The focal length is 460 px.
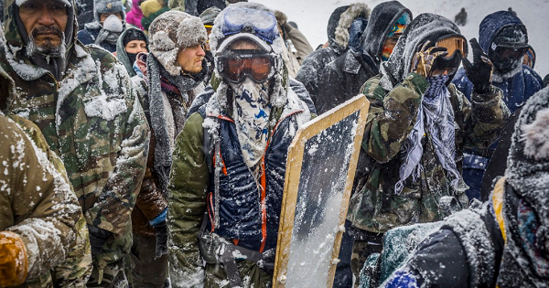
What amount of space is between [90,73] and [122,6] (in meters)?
5.06

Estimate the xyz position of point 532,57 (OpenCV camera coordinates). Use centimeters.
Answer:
(407, -137, 730)

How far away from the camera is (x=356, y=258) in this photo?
3.71 meters

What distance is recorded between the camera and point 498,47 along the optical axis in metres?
5.56

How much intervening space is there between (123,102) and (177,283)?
1.31 meters

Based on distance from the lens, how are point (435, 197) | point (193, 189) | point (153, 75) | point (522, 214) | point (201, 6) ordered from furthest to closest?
point (201, 6)
point (153, 75)
point (435, 197)
point (193, 189)
point (522, 214)

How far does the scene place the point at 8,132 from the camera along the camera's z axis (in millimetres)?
2021

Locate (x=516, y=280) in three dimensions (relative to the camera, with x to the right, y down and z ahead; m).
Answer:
(0.66, 0.37, 1.26)

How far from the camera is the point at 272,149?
9.06 ft

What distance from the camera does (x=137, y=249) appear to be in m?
4.34

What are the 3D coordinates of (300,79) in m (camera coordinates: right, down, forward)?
(0.32, -0.80, 5.69)

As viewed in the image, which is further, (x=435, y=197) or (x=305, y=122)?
(x=435, y=197)

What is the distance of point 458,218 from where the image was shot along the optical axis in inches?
58.2

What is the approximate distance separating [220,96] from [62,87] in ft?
3.59

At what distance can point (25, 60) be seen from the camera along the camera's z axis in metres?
2.97

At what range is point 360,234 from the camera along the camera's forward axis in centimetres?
361

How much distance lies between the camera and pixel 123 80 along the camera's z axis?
3.34 meters

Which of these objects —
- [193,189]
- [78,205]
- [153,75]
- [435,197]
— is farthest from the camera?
[153,75]

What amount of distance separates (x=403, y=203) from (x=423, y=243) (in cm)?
197

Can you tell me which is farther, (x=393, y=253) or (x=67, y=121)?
(x=67, y=121)

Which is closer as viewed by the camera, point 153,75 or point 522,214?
point 522,214

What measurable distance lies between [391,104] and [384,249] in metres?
1.43

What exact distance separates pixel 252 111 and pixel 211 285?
110 centimetres
